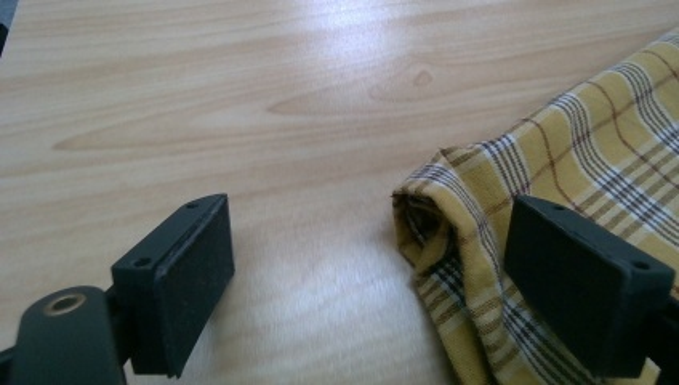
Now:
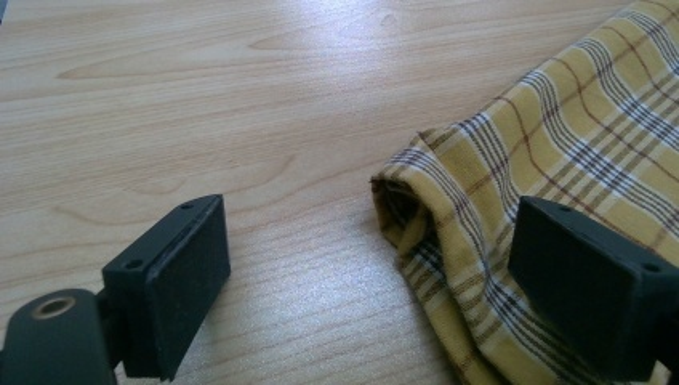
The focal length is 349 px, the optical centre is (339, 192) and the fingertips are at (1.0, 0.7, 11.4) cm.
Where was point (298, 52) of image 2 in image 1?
[324, 117]
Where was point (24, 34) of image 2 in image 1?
[19, 93]
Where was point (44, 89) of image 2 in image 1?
[37, 162]
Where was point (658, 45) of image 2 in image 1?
out of view
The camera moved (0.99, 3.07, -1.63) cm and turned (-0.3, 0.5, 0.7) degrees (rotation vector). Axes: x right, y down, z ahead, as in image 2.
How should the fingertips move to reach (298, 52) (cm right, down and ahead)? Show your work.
In image 1: (324, 117)
Lens distortion: small
Without the rotation = (324, 117) rotated by (0.3, -0.5, -0.7) degrees = (320, 115)
Parallax in y = 115 - 52 = 63 px
Pixels from centre = 115 - 192 = -77 px
Depth = (focal length * move down - pixels from centre * move ahead) / parallax = (349 * 3.07 - (-77) * (-1.63)) / 63 = (1071.43 - 125.51) / 63 = 945.92 / 63 = 15.0 cm
Right of the camera = (x - centre x) * depth / focal length = (298 - 339) * 15.0 / 349 = -1.8 cm
Down from the camera = (y - centre y) * depth / focal length = (52 - 192) * 15.0 / 349 = -6.0 cm
From the fingertips = (right, down, depth) - fingertips = (-1.8, -6.0, 15.0) - (1.0, 0.7, 11.4) = (-2.8, -6.7, 3.6) cm
Is that point where the fingertips would close? no
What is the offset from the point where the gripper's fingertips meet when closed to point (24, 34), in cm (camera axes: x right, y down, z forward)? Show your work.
In image 1: (19, 93)
Lens distortion: small
Without the rotation = (19, 93) rotated by (0.3, -0.5, -0.7) degrees = (12, 94)
Parallax in y = 94 - 34 = 60 px
Pixels from centre = 94 - 192 = -98 px
Depth = (focal length * move down - pixels from centre * move ahead) / parallax = (349 * 3.07 - (-98) * (-1.63)) / 60 = (1071.43 - 159.74) / 60 = 911.69 / 60 = 15.2 cm
Right of the camera = (x - centre x) * depth / focal length = (24 - 339) * 15.2 / 349 = -13.7 cm
Down from the camera = (y - centre y) * depth / focal length = (34 - 192) * 15.2 / 349 = -6.9 cm
From the fingertips = (right, down, depth) - fingertips = (-13.7, -6.9, 15.2) - (1.0, 0.7, 11.4) = (-14.7, -7.6, 3.8) cm
Is that point where the fingertips would close? no
